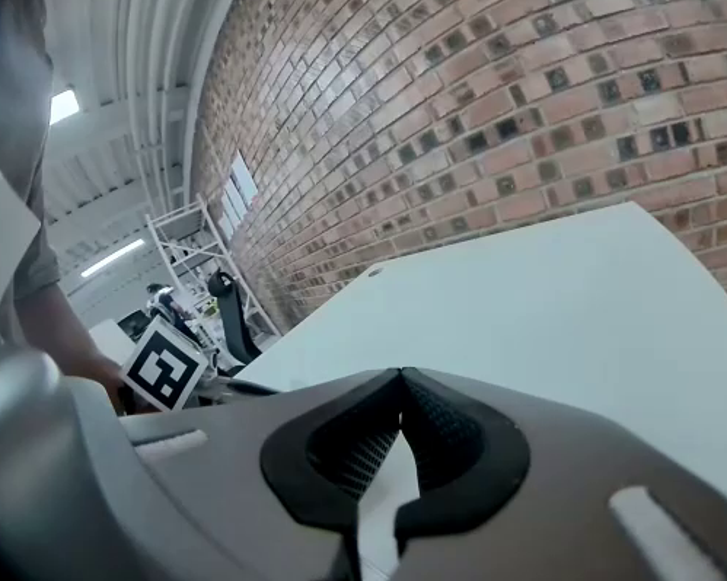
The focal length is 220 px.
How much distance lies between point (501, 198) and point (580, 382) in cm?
45.7

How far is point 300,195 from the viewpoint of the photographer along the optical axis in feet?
3.040

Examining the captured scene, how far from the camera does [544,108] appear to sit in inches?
10.21

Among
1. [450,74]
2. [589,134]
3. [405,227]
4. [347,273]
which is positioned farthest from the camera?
[347,273]

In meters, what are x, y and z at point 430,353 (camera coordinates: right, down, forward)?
(0.083, 0.082, 0.270)

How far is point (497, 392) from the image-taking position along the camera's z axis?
0.076m

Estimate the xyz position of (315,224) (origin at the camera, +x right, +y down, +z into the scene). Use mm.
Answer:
(-222, -292, 968)

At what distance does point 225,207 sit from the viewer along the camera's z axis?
1704 mm

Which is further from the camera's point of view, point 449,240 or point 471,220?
point 449,240

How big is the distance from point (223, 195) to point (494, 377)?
82.30 inches

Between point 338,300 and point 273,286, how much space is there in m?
1.332

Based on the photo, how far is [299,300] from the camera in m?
1.573

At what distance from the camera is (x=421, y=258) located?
61.3cm

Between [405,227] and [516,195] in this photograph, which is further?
[405,227]

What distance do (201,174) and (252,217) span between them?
1162mm

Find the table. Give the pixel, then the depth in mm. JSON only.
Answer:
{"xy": [589, 302], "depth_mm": 168}

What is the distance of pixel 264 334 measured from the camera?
281.0 centimetres

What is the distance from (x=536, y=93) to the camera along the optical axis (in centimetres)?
25.1
